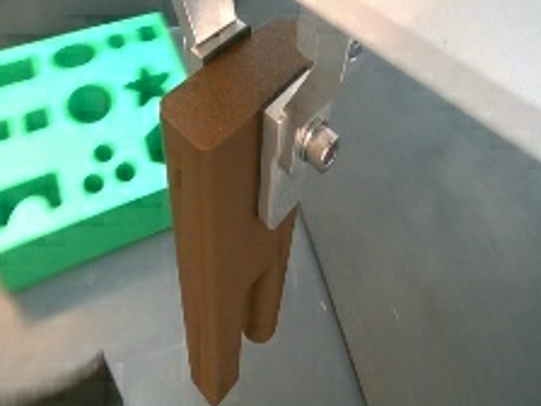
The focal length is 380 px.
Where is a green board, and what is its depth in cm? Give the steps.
Position in the image: (71, 167)
Edges: (52, 40), (103, 251)
Apparent span = sqrt((103 - 52)^2 + (251 - 40)^2) = 217 px
Physical span ≈ 22.9 cm
Depth = focal length * physical span / apparent span = 380 * 22.9 / 217 = 40.1 cm
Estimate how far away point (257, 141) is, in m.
0.124
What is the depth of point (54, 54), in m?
0.454
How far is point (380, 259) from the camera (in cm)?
34.3
